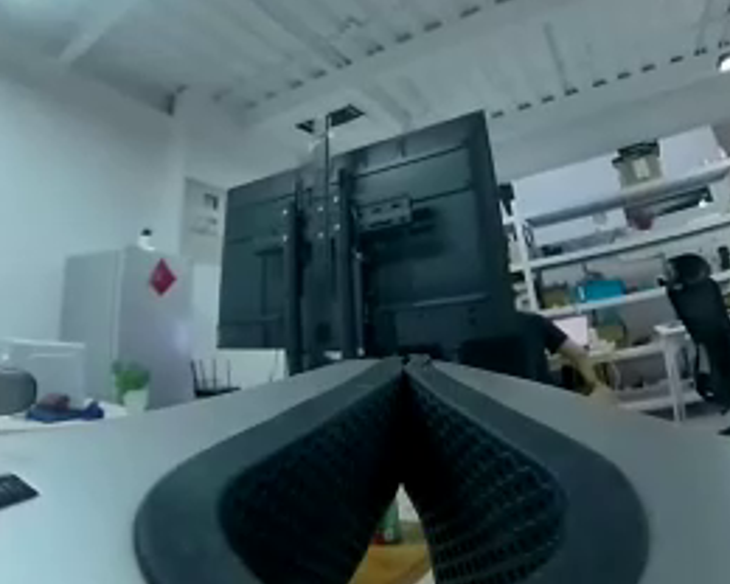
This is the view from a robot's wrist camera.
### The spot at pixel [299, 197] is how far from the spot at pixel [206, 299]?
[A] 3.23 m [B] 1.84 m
B

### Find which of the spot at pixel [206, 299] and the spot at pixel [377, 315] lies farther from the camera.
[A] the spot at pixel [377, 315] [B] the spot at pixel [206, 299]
B

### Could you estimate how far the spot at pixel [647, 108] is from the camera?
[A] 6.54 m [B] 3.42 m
B

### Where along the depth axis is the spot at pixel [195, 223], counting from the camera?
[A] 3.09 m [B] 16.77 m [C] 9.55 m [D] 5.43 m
A

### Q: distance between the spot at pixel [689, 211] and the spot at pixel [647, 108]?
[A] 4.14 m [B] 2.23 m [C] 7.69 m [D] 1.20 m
D

